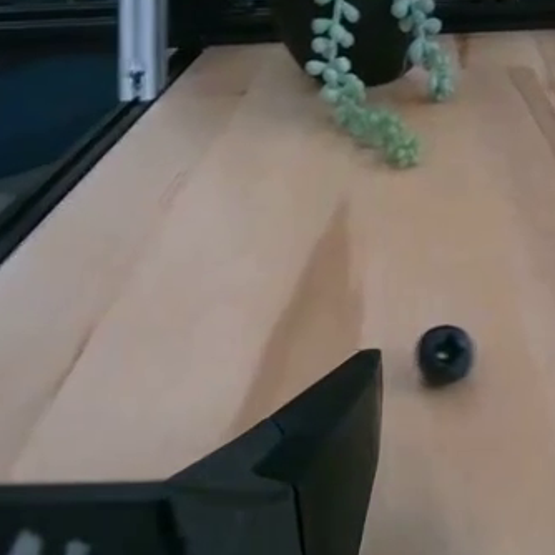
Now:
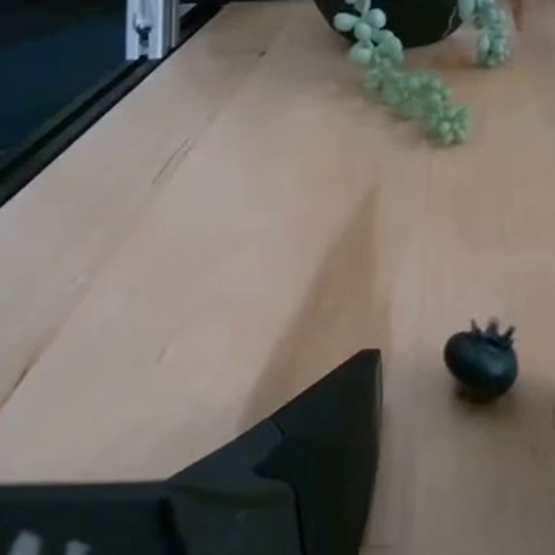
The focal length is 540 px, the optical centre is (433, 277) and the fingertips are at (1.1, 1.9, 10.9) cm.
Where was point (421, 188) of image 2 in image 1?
[382, 205]
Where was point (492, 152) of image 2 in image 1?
[440, 172]
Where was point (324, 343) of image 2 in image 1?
[308, 344]
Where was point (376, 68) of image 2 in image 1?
[342, 106]
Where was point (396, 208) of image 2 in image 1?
[363, 220]
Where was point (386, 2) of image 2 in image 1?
[349, 50]
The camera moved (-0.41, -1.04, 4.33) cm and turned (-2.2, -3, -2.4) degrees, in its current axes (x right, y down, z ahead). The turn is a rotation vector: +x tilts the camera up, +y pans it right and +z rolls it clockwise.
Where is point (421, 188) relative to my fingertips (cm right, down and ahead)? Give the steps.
In image 1: (382, 205)
Lens distortion: small
With the camera's turn undone = (382, 205) rotated by (2.2, 3, 2.4) degrees = (414, 183)
Shift in x = 414 - 421 = -7 px, too small to triangulate
Depth ≈ 17.3 cm
Right of the camera = (x - centre x) · depth / focal length = (421 - 433) · 17.3 / 540 = -0.4 cm
Down from the camera = (y - centre y) · depth / focal length = (188 - 277) · 17.3 / 540 = -2.9 cm
From the fingertips = (right, down, depth) - fingertips = (-0.4, -2.9, 17.3) - (1.1, 1.9, 10.9) = (-1.5, -4.8, 6.4) cm
If I closed now, would that point be between the fingertips? no
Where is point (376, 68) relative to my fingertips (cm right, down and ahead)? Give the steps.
In image 1: (342, 106)
Lens distortion: small, but the point shifts too little to triangulate reliably
Depth ≈ 22.4 cm
Right of the camera = (x - centre x) · depth / focal length = (376 - 433) · 22.4 / 540 = -2.4 cm
Down from the camera = (y - centre y) · depth / focal length = (68 - 277) · 22.4 / 540 = -8.7 cm
From the fingertips = (right, down, depth) - fingertips = (-2.4, -8.7, 22.4) - (1.1, 1.9, 10.9) = (-3.5, -10.6, 11.5) cm
If I closed now, would that point be between the fingertips? no
